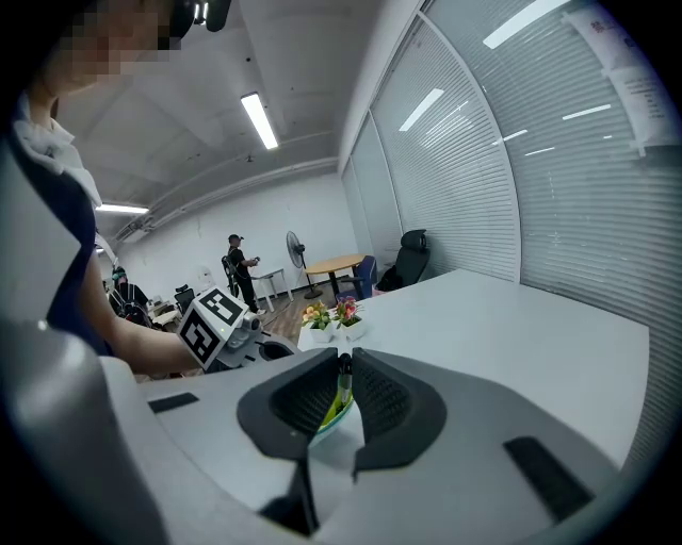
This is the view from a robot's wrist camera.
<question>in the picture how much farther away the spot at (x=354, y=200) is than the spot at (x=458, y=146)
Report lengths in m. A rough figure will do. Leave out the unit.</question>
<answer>2.2</answer>
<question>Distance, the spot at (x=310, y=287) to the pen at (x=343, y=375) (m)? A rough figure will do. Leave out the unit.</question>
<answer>3.4</answer>
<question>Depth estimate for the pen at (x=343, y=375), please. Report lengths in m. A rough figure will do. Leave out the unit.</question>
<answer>0.1</answer>
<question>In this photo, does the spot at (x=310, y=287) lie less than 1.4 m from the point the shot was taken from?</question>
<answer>no</answer>
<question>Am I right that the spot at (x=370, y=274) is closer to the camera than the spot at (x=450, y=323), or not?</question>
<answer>no</answer>
